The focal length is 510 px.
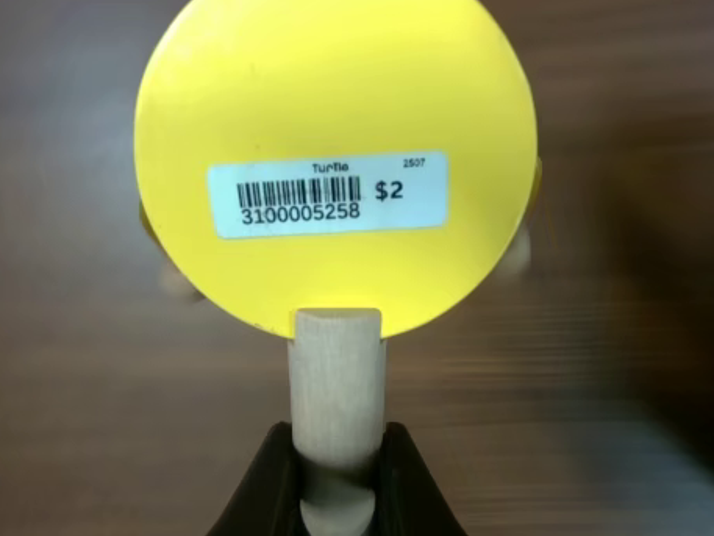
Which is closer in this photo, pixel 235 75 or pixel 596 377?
pixel 235 75

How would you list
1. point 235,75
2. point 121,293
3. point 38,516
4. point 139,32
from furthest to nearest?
point 38,516 > point 121,293 > point 139,32 > point 235,75

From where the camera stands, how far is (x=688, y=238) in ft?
0.687

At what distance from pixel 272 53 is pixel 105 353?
0.688 ft

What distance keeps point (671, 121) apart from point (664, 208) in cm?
3.4

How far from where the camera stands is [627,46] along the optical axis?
19.8 cm

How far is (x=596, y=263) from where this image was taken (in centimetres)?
21.3

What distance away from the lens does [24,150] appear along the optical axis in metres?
0.217

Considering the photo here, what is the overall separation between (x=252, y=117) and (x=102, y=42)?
185mm

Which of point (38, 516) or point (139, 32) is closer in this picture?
point (139, 32)

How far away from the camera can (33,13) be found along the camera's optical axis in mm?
206

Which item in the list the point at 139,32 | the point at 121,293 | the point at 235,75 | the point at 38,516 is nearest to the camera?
the point at 235,75

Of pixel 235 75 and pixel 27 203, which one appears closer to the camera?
pixel 235 75

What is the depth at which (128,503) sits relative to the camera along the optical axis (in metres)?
0.245

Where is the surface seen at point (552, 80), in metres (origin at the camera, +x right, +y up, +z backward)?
(0.077, 0.074, -0.201)

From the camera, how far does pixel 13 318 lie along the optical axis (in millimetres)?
231

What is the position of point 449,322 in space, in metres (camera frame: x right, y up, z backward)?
(0.040, -0.024, -0.220)

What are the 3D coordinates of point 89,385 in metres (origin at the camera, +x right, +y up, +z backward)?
(-0.126, -0.055, -0.235)

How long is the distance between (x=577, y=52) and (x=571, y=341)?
118 mm

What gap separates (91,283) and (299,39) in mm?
202

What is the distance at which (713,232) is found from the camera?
0.209 meters

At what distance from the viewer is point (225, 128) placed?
2.60 inches

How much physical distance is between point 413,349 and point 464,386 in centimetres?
2.9
